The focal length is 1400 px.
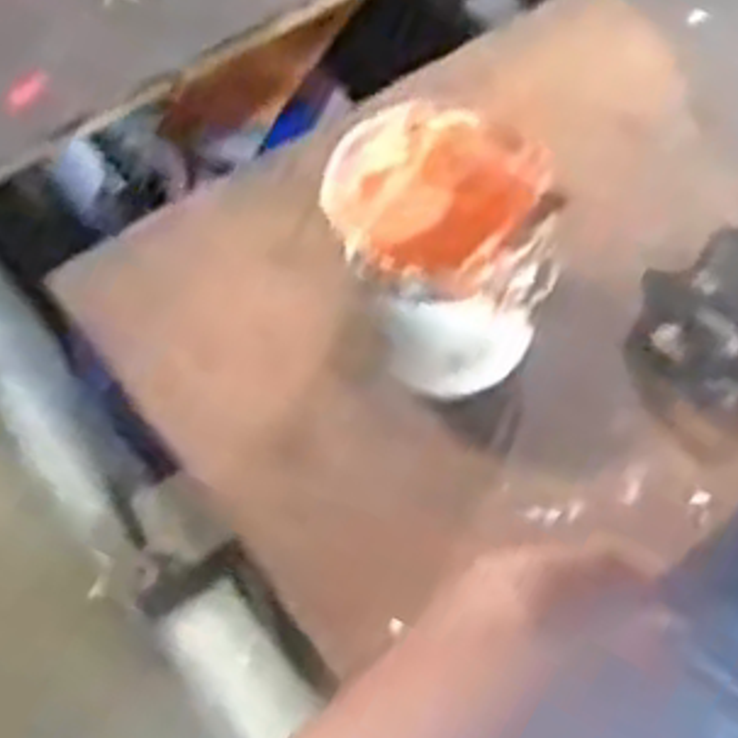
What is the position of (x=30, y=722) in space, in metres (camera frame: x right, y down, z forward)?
(-0.569, 0.595, 2.322)

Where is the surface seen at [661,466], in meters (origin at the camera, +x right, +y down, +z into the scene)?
(0.168, 0.057, 0.802)

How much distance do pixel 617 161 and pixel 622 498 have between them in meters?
0.285

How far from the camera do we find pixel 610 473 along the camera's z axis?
0.803 meters

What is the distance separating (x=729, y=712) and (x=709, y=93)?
2.373ft

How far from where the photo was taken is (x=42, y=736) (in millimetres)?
2330

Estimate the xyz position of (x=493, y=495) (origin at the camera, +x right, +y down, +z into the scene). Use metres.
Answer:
(0.072, 0.074, 0.811)

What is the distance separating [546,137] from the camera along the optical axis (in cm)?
98.9

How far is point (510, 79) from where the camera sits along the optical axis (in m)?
1.019

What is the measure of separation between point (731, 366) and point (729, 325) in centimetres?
2.4

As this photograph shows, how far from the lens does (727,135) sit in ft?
3.282

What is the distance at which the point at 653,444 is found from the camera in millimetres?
806

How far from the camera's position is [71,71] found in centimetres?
126.2

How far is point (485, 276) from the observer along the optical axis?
74.4 centimetres

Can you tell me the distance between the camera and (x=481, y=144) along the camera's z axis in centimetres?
83.6
